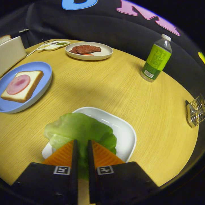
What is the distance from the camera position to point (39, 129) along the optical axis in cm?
14.4

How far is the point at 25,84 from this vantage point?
0.562ft

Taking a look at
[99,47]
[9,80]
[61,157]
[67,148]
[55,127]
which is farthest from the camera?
[99,47]

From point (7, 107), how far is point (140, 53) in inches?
25.14

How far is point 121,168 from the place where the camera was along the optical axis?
6.3 centimetres

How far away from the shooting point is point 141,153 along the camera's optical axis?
0.150m

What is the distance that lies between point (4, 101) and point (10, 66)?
0.768 feet

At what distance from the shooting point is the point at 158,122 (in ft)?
0.657

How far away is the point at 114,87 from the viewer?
24.2 centimetres

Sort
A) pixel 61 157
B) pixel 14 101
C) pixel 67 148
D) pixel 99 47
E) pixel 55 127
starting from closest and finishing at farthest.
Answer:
1. pixel 61 157
2. pixel 67 148
3. pixel 55 127
4. pixel 14 101
5. pixel 99 47

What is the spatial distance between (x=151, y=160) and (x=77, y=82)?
0.937 feet

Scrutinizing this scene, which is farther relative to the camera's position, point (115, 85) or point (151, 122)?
point (115, 85)

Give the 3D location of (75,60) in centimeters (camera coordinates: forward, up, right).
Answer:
(30.2, 17.8, -9.0)

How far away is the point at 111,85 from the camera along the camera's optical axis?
24.8cm

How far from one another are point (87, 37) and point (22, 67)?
1.604 ft

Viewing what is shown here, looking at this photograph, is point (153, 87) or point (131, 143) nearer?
point (131, 143)

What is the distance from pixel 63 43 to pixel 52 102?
1.507 ft

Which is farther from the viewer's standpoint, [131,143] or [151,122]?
[151,122]

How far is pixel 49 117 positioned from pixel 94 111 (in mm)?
92

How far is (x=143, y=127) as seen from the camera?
186mm

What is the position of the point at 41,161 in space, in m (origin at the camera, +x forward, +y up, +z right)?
(0.108, -0.123, -0.102)

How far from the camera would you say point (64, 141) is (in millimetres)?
126

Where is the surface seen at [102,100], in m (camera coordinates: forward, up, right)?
(0.213, 0.006, 0.001)
